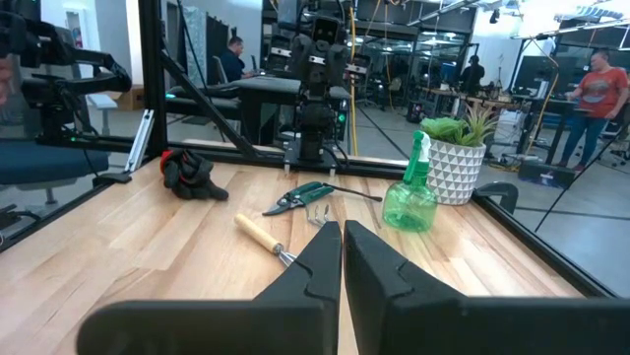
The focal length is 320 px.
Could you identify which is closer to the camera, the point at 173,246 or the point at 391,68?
the point at 173,246

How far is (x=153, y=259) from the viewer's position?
1.274 ft

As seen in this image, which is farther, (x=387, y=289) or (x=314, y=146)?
(x=314, y=146)

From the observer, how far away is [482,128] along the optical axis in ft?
2.105

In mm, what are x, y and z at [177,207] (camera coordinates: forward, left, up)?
(522, 221, -45)

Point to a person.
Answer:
[598, 84]

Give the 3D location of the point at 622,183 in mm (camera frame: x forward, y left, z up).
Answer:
(4160, -4085, -53)

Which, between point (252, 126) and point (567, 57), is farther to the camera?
point (567, 57)

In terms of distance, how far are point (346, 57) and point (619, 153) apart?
694.4 cm

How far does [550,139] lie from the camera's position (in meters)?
4.682

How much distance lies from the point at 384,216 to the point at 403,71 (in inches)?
213.38

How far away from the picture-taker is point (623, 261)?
7.482 feet

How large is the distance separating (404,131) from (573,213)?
2.676 meters

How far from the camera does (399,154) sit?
434.0cm

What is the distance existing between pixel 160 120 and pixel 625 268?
300.9 cm

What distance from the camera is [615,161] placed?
519.4cm

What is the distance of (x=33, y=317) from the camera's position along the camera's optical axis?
11.48 inches

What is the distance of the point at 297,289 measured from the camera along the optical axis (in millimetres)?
61
